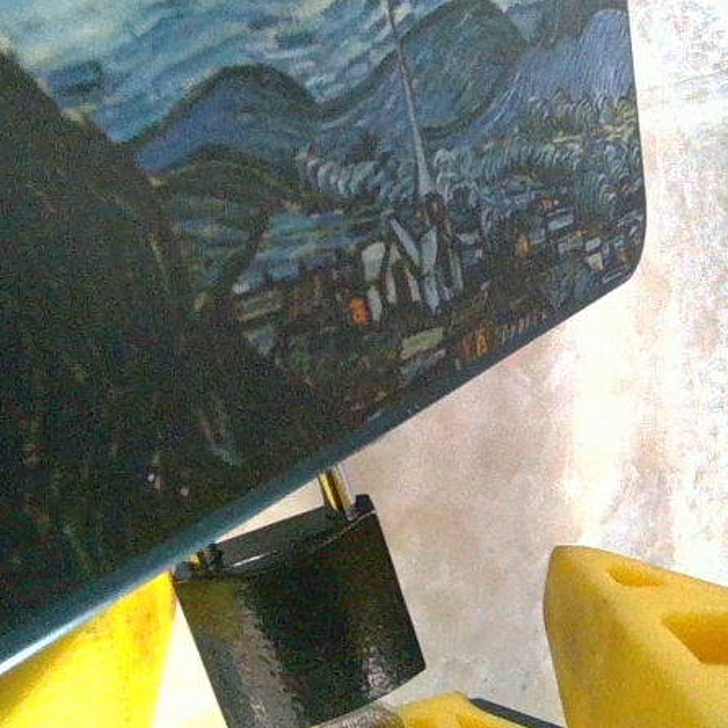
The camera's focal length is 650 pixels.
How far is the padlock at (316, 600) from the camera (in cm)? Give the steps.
True size ≈ 2.9 cm
Edges: (198, 646), (393, 572)
Size in pixels = √((393 - 198)² + (646 - 572)²) = 209 px
Distance = focal length × true size / size in pixels = 650 × 2.9 / 209 = 9.0 cm
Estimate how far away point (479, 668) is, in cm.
22.5
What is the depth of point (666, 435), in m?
0.365
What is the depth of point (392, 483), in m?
0.189
